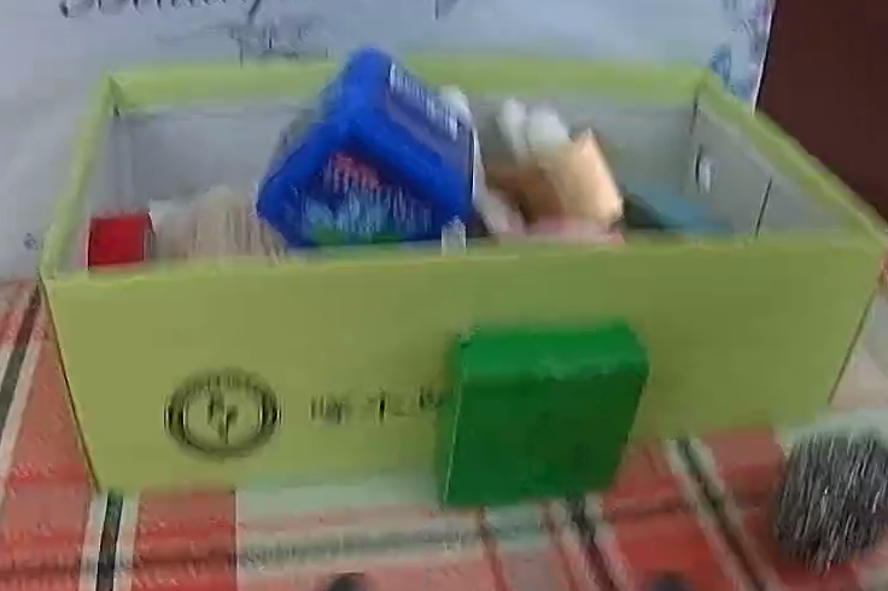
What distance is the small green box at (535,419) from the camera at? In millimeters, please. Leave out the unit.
273
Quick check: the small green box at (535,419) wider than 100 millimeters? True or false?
false
